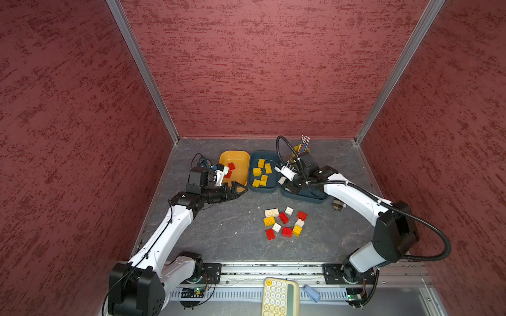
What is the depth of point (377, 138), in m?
1.10
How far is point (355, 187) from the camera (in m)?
0.54
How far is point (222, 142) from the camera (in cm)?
122.7
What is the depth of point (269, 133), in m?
1.26
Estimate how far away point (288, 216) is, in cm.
91.3
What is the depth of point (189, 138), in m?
1.26
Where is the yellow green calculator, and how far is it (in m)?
(280, 296), 0.685 m
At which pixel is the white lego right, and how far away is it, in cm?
(300, 222), 88.2 cm
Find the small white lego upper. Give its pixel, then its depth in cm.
(288, 210), 92.5 cm
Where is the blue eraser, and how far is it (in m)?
(314, 294), 0.689 m
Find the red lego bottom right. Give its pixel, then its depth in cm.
(287, 233), 84.9 cm
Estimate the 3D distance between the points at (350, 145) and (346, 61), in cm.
53.7
